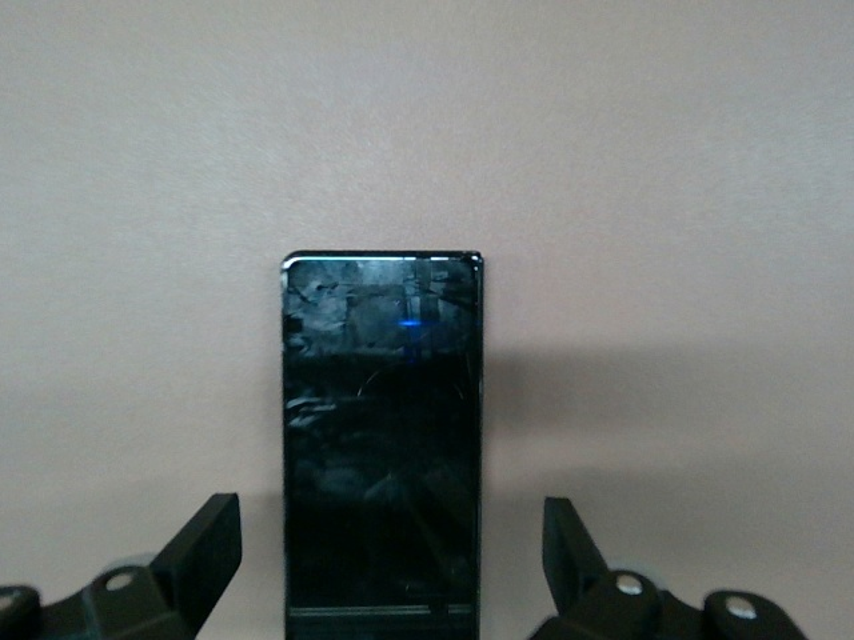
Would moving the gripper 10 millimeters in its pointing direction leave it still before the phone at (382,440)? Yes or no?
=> yes
